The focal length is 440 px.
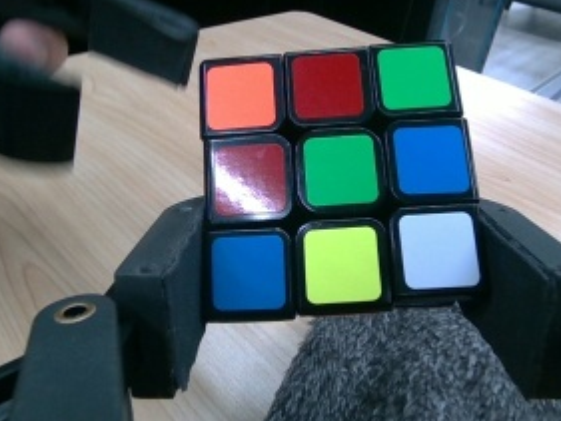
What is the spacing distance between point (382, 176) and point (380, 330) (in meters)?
0.110

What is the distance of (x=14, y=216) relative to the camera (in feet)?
0.858

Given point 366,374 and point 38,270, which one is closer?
point 366,374

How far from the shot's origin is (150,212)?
269 mm

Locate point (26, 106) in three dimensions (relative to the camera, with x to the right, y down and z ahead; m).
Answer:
(-0.051, -0.021, 0.089)

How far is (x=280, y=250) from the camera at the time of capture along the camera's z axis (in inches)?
3.16

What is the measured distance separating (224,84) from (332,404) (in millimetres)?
125

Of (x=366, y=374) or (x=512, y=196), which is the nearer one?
(x=366, y=374)

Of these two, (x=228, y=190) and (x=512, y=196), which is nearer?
(x=228, y=190)

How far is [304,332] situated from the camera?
20.7 centimetres

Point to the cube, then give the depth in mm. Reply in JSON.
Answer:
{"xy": [338, 172], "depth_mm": 83}

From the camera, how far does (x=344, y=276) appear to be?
7.8cm

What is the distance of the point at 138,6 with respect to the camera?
149 millimetres

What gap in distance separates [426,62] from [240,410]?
0.495 feet

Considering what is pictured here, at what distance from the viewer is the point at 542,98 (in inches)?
16.89

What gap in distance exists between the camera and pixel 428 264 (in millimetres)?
77

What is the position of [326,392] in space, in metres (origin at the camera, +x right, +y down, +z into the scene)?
(0.018, 0.069, 0.167)

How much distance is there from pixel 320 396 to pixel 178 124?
0.254 m
